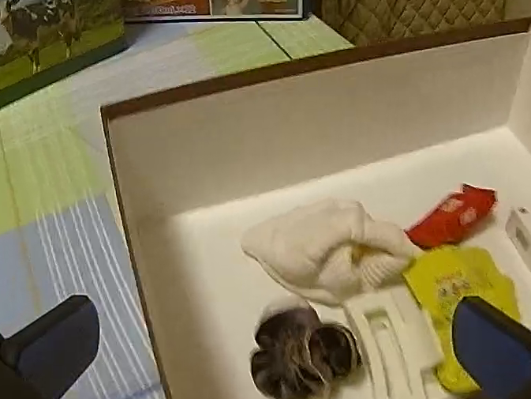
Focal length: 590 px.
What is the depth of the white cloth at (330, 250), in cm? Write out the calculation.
Actual span ~ 8.8 cm
Endpoints: (271, 276), (393, 224)
Span in pixels = sqrt((393 - 271)**2 + (276 - 224)**2) = 133 px
Depth = focal length * actual span / span in pixels = 590 * 8.8 / 133 = 39.0 cm
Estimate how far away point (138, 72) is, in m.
0.58
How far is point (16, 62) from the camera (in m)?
0.53
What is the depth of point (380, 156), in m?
0.48
